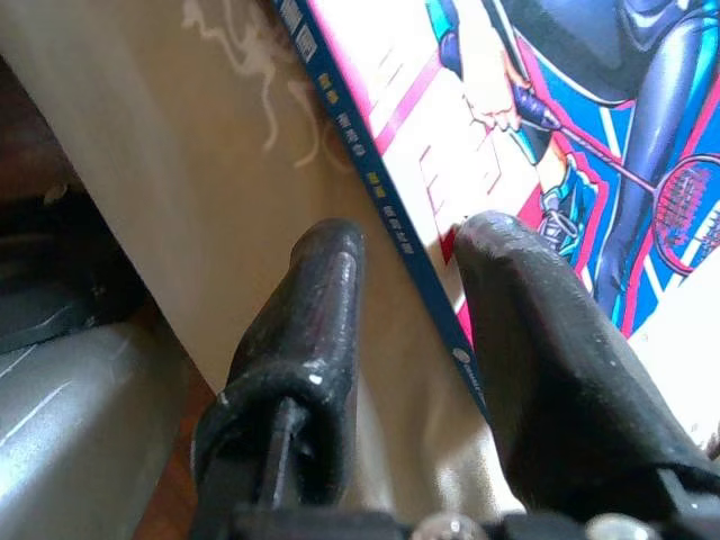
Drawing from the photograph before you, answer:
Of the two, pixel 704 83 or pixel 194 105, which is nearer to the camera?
pixel 194 105

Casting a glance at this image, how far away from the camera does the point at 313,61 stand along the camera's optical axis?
0.091 m

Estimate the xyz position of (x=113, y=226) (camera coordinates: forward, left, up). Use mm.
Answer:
(121, 65, 10)

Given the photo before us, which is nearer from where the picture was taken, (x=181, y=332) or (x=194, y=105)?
(x=194, y=105)

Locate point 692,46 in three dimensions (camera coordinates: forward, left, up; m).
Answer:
(0.127, -0.096, 0.062)

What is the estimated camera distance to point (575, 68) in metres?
0.115

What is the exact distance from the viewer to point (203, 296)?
128 millimetres

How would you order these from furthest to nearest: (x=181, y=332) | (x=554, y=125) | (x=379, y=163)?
(x=181, y=332) → (x=554, y=125) → (x=379, y=163)

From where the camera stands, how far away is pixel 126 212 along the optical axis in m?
0.119

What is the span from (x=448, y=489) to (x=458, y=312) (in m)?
0.054

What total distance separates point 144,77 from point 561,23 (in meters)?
0.103

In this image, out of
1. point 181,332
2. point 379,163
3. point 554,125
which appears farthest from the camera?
point 181,332

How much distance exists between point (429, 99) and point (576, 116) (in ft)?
0.155

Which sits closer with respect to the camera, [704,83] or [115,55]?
[115,55]

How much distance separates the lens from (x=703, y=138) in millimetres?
136

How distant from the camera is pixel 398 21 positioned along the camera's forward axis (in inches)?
3.57

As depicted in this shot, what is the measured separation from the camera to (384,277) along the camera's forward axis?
11.0 cm

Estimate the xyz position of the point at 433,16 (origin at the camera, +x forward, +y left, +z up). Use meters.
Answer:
(0.094, -0.016, 0.052)

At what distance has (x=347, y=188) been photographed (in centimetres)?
10.4

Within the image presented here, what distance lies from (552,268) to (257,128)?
0.072 metres

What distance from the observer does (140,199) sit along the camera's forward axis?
117mm

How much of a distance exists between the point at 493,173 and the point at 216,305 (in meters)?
0.083
